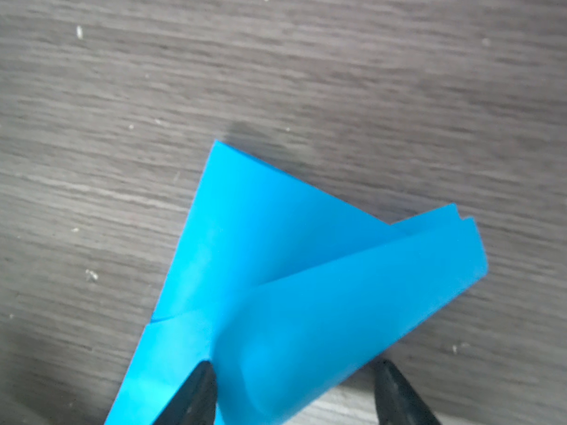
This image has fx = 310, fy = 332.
Input: What depth does the camera see the surface at column 102, row 152 at in metres? Number only.
Output: 0.098
Input: Are the camera and the surface at column 471, row 402 less than 0.2 m apart? Return a boolean.
Output: True
Input: Camera-to-surface at column 470, row 299 range in metres? Number only.
Output: 0.086
Input: How far do you reckon the surface at column 46, row 78 is from the surface at column 208, row 313 in metres? Number only.
Output: 0.082
Input: How far from the camera would you say the surface at column 46, row 78 is in metres? Number only.
Output: 0.096
Input: What's the depth to the surface at column 455, row 369 in metres? Number only.
Output: 0.091
